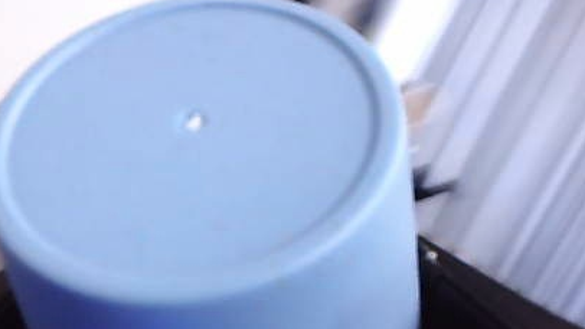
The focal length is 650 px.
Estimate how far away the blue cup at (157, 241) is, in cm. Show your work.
Physical span ≈ 5.4 cm
Opposite edges: (0, 249), (416, 228)
Span in pixels = √((416 - 0)² + (249 - 228)²) = 417 px
Depth = focal length × physical span / span in pixels = 650 × 5.4 / 417 = 8.4 cm
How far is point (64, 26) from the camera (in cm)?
95.0
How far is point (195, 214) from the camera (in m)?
0.077
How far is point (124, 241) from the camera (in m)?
0.075
